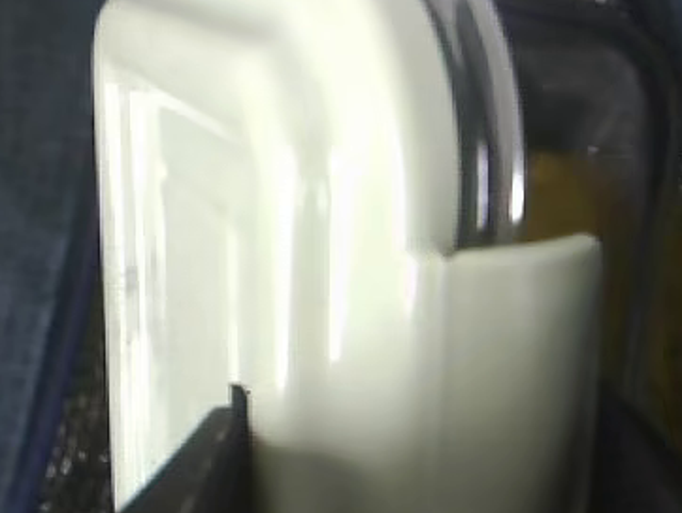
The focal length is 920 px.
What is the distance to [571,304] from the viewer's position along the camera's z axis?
0.308 ft

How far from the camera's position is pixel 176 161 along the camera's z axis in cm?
12.5

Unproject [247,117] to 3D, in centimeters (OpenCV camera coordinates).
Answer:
(-1.0, -1.5, 10.1)

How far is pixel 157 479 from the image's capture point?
0.319 feet

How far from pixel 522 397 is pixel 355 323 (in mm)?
19

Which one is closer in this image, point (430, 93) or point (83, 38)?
point (430, 93)

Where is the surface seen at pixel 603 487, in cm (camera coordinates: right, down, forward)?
(2.9, 2.5, 9.8)

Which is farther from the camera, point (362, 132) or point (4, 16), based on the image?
point (4, 16)

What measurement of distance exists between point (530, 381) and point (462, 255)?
1.5 cm

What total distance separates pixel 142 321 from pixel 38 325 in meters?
0.039

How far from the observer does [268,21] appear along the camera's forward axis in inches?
4.06

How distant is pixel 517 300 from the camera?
9.1 centimetres

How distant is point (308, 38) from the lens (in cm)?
9.8

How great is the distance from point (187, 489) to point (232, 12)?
54 millimetres

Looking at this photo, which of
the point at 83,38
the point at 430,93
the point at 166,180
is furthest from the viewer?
the point at 83,38

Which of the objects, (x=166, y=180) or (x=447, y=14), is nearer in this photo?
(x=447, y=14)

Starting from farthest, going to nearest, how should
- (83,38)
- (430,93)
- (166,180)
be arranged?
(83,38)
(166,180)
(430,93)

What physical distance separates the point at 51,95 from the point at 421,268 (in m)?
0.099

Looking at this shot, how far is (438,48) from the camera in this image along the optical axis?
0.301ft

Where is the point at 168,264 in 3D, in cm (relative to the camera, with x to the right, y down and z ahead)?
(-2.4, 0.1, 13.1)

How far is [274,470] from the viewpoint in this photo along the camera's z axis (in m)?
0.103

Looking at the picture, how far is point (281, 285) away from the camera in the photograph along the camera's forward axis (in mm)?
97

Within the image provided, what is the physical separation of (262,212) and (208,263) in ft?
0.073
